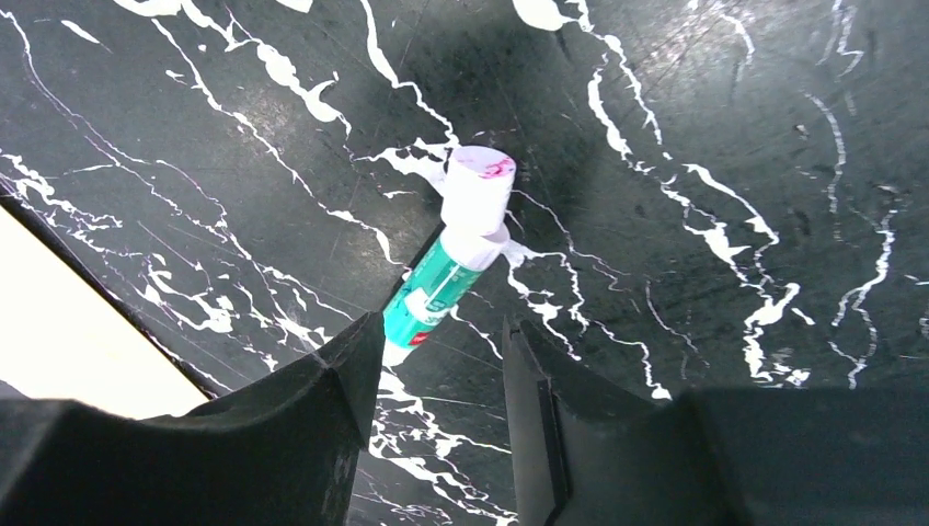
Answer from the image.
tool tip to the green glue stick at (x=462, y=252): 2.4 centimeters
